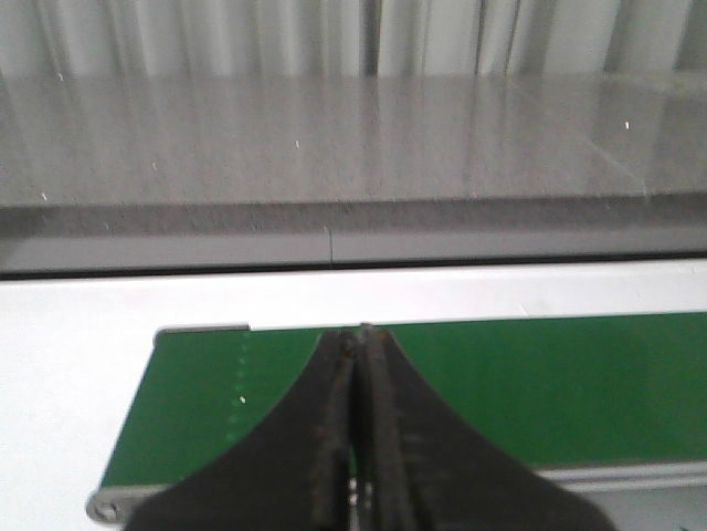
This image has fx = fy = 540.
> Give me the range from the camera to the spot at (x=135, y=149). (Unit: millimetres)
773
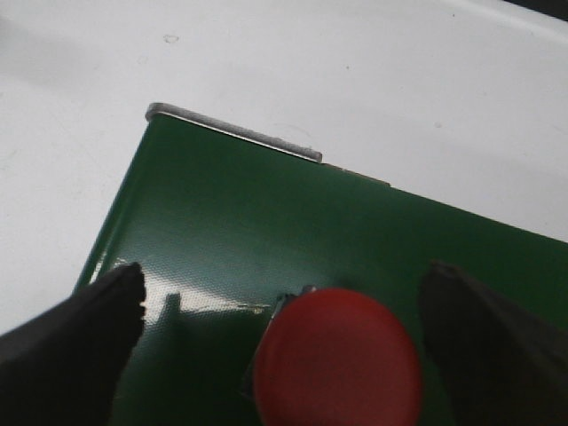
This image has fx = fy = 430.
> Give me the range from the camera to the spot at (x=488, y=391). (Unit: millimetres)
85
